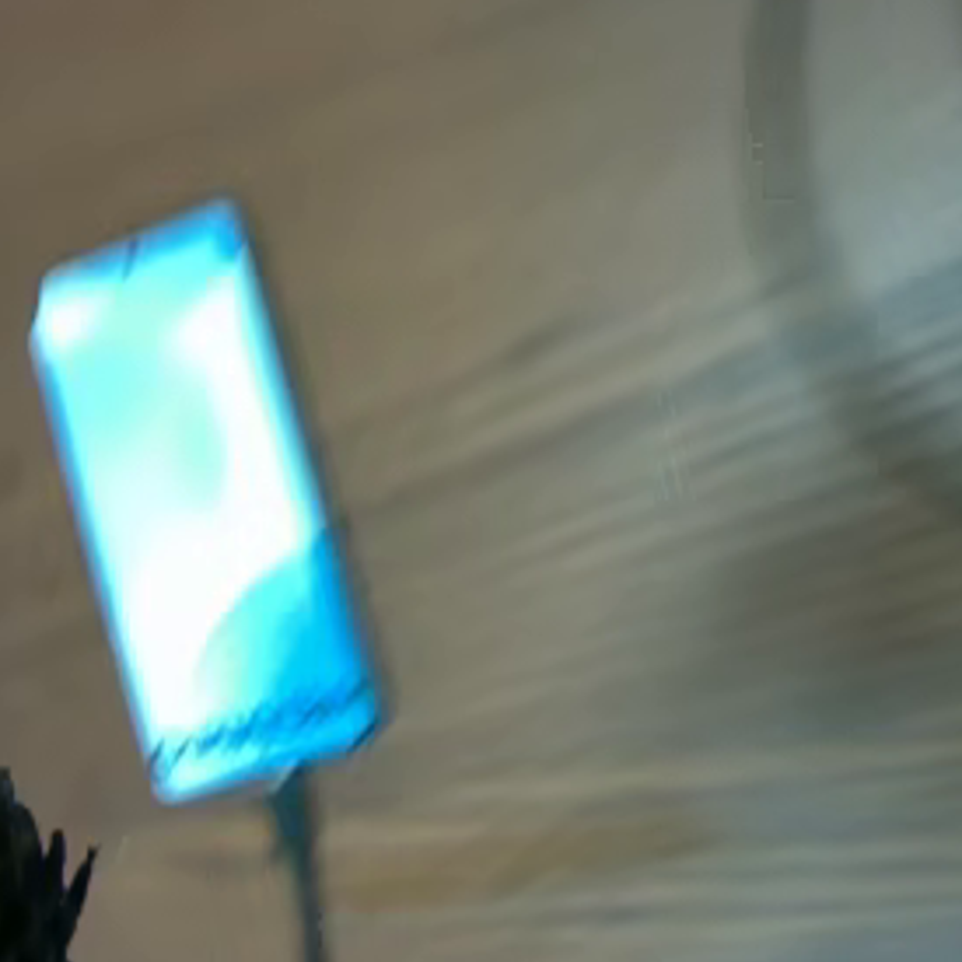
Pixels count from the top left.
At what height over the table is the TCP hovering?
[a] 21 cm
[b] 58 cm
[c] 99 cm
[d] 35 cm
[a] 21 cm
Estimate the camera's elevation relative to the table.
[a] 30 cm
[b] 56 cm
[a] 30 cm
